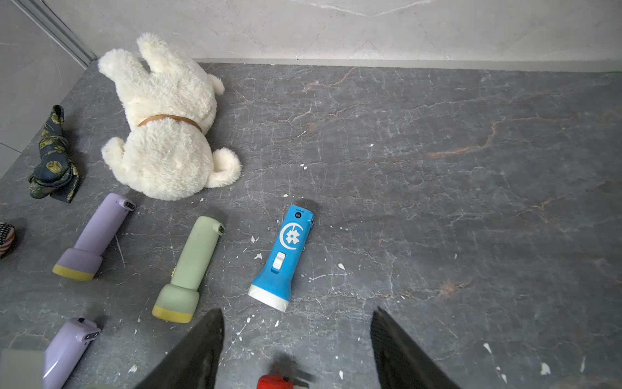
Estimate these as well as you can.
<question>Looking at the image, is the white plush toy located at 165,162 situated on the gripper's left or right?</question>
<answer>left</answer>
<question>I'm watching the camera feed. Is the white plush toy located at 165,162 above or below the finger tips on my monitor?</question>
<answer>above</answer>
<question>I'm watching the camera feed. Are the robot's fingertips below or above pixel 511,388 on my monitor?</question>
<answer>above</answer>
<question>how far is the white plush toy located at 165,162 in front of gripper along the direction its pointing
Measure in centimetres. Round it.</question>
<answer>approximately 20 centimetres</answer>
